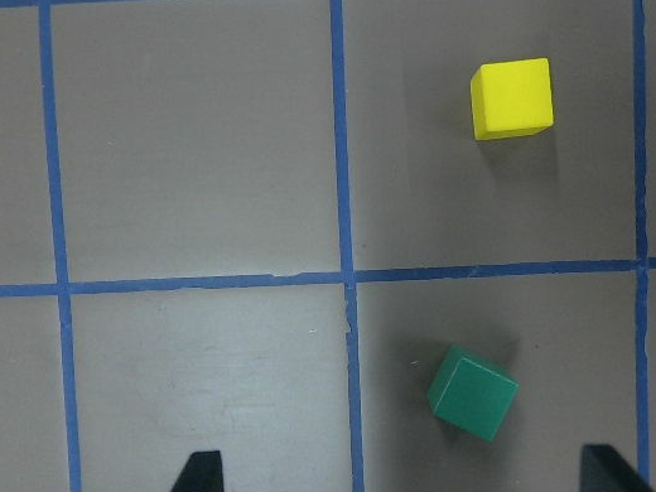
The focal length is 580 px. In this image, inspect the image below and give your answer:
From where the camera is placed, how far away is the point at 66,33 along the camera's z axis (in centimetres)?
49.1

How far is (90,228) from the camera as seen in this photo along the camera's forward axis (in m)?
0.50

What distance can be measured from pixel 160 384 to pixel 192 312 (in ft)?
0.22

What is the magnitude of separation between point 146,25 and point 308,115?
15.1 centimetres

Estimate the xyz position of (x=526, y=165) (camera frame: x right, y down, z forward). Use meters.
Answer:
(0.163, -0.066, 0.475)

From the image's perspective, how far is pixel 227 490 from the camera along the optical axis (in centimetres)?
50.0

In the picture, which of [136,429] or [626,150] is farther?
[136,429]

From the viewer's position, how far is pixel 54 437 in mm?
506

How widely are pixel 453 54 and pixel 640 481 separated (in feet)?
1.35

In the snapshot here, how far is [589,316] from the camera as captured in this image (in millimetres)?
477

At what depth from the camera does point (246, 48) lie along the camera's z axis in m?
0.48

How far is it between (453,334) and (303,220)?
15.7 cm

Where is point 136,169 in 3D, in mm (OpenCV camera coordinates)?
(-158, -63, 493)

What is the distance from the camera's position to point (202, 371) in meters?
0.50

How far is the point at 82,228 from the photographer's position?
0.50 metres

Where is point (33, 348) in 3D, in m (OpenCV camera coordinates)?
(-0.249, 0.087, 0.504)

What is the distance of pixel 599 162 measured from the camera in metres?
0.47

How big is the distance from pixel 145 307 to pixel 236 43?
0.23 meters

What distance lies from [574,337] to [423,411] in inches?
5.53

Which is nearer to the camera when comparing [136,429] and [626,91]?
[626,91]
